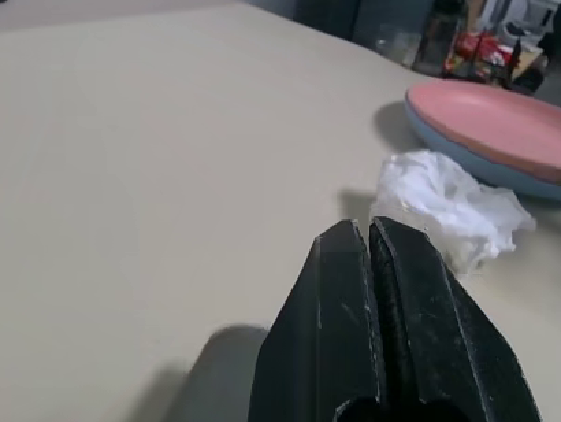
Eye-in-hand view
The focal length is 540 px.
I'd like to know which is nearer the camera: the light blue plate at pixel (x=479, y=162) or the point at (x=472, y=267). point at (x=472, y=267)
What distance separates the point at (x=392, y=236) from the camera, in cm? Number only. 8.2
Which one is less deep in the scene, the point at (x=349, y=150) or the point at (x=532, y=406)? point at (x=532, y=406)
What is the depth value of the point at (x=392, y=63), in cm? Number only. 73.6
Compared to the point at (x=500, y=376), how much farther from the lens is the point at (x=323, y=215), in cm? Number only. 25.8
need distance the light blue plate at pixel (x=479, y=162) to the point at (x=472, y=267)
[cm] Number only. 11.5
